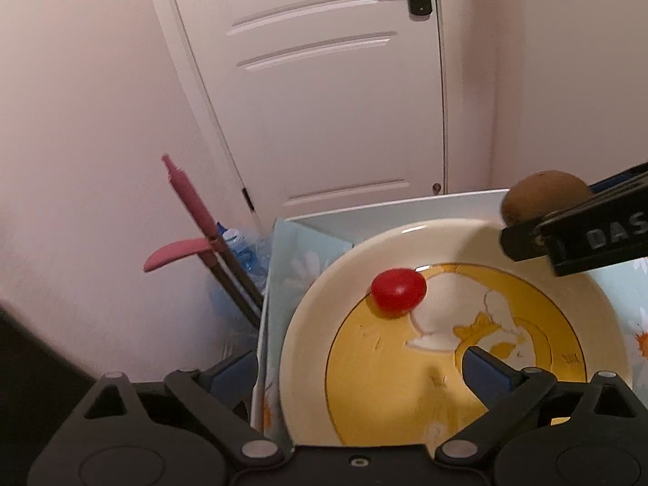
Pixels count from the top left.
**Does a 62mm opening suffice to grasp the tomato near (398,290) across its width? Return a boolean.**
true

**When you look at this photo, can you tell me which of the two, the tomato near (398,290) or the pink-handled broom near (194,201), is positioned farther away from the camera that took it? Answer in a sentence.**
Between the tomato near (398,290) and the pink-handled broom near (194,201), the more distant from the lens is the pink-handled broom.

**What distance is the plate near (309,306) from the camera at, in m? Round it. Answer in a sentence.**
From where the picture was taken, the plate near (309,306) is about 0.21m away.

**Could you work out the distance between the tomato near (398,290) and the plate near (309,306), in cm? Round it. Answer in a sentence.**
The plate near (309,306) lies at a distance from the tomato near (398,290) of about 6cm.

